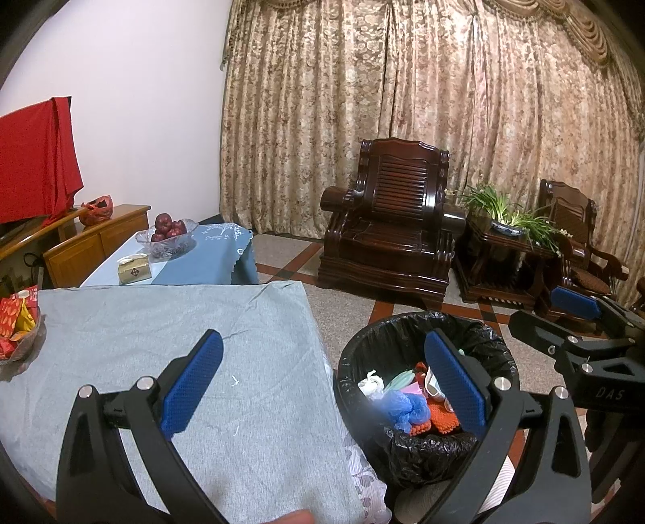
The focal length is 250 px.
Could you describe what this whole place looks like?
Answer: It looks like a sitting room with carved armchairs, a potted plant and tall floral curtains. In front there are cloth-covered tables, a bowl of fruit and a bin with a black liner holding colourful items. Black gripper parts with blue pads reach in from the lower edges.
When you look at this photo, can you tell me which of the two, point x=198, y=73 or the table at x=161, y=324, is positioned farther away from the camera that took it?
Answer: point x=198, y=73
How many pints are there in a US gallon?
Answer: Eight pints
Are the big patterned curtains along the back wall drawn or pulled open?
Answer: The patterned curtains are drawn shut across the back wall.
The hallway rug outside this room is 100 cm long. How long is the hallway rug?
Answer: The hallway rug is 100 cm long.
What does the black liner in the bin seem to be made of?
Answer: Thin plastic
